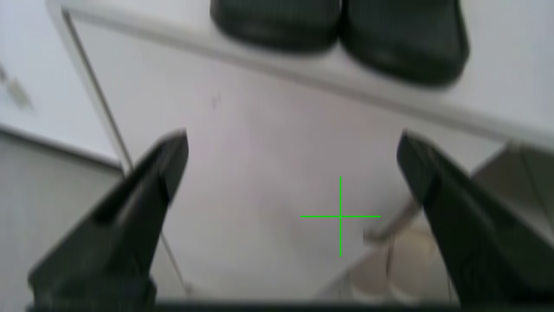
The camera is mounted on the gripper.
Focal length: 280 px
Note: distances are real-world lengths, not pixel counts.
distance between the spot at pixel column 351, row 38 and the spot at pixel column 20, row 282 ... 933 mm
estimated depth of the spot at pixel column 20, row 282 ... 696 mm
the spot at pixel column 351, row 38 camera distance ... 188 mm
